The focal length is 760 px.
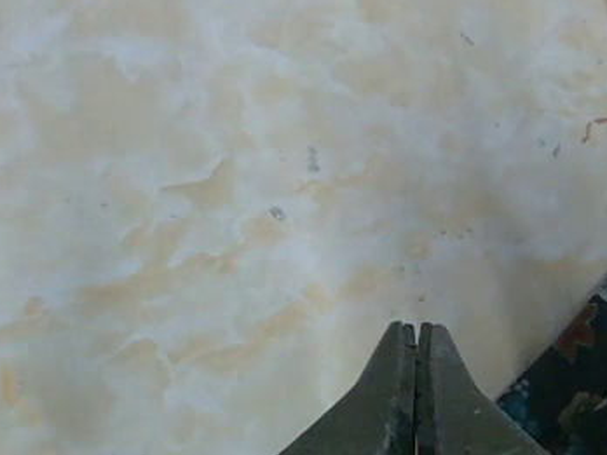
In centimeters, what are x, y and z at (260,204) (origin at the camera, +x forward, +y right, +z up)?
(28.4, -1.5, 0.8)

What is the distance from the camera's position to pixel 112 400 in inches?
10.15

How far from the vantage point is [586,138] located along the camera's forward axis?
0.321 m

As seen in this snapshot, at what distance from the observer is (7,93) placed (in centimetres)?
27.5

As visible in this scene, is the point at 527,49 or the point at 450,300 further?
the point at 527,49

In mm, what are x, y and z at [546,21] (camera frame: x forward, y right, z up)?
(330, 110, 93)

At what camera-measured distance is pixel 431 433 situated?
9.2 cm

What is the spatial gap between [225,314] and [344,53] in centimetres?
11.5

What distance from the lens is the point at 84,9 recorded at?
28.7cm

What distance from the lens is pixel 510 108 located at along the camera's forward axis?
0.316 m

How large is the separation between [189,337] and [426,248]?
96 mm

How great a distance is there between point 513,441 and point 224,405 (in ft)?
0.612

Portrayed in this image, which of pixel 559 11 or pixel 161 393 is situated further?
pixel 559 11

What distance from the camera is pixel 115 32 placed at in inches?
11.33

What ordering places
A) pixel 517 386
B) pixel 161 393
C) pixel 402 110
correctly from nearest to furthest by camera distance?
pixel 161 393 → pixel 517 386 → pixel 402 110

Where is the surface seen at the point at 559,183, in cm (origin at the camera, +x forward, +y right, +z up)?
(31.3, 11.0, 1.9)

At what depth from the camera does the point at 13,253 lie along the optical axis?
0.263 metres

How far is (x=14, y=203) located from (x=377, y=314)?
0.130 meters

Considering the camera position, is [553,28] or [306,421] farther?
[553,28]

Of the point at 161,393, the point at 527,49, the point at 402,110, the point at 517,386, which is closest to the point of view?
the point at 161,393

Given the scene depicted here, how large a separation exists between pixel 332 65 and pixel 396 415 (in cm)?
22.3

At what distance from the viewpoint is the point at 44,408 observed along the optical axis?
0.253 m

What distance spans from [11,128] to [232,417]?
0.406 ft
